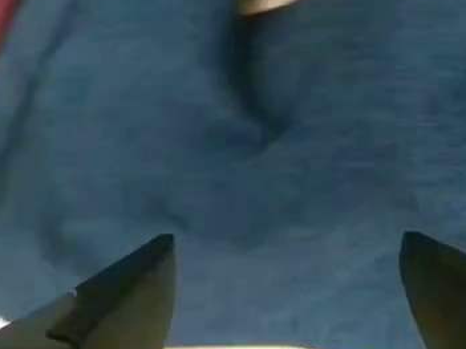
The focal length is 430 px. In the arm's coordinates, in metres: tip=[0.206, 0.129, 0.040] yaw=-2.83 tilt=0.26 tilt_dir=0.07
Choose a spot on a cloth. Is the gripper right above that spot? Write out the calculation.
Cloth: pixel (375, 113)
Where the gripper would land: (318, 188)
Error right in the image ≈ 0.017 m
Error up in the image ≈ 0.027 m
Image right, in the arm's axes = (cos(yaw), sin(yaw)) = (cos(-2.83), sin(-2.83)) = (-0.952, -0.307)
Image up, in the arm's axes = (-sin(yaw), cos(yaw)) = (0.307, -0.952)
Move = error right · image right + error up · image up = 0.017 · (-0.952, -0.307) + 0.027 · (0.307, -0.952) = (-0.008, -0.031) m
New position = tip + move = (0.206, 0.129) + (-0.008, -0.031) = (0.198, 0.098) m
Length of the move = √((-0.008)² + (-0.031)²) = 0.032 m
Lined up (within 0.02 m)? 0.032 ≥ 0.02, so no
